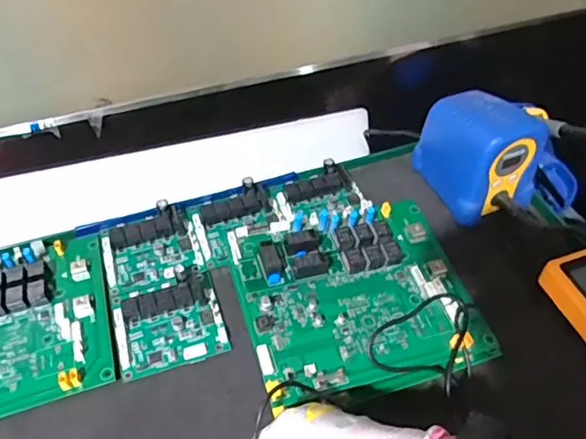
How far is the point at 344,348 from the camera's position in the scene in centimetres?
43.0

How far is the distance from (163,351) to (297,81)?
0.869m

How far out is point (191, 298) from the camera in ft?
1.610

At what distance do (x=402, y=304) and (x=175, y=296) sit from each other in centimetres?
20.8

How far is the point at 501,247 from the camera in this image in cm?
53.4

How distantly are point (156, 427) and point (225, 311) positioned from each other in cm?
11.6

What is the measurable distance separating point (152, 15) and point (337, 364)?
1.295m

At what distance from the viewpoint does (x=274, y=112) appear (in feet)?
3.997

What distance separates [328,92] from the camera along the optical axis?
48.55 inches

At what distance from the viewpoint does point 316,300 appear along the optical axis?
0.454 m

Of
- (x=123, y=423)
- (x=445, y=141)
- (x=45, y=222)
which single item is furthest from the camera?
(x=45, y=222)

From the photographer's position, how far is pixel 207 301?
49.2 cm

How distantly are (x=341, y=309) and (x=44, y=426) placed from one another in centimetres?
26.0

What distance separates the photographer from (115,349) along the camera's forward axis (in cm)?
45.9

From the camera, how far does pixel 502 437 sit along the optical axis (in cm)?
28.7

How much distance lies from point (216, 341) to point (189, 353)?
0.026m

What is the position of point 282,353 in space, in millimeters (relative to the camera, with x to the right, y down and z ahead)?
(-9, 110, 426)

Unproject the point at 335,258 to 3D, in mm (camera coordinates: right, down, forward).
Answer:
(39, 36, 482)

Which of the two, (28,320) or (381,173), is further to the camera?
(381,173)

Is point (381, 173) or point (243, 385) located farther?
point (381, 173)

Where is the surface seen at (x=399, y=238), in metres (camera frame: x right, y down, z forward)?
(0.104, 0.019, 0.513)

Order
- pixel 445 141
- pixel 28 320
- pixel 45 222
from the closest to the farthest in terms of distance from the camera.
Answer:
pixel 28 320 → pixel 445 141 → pixel 45 222

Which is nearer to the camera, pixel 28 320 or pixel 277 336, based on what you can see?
pixel 277 336
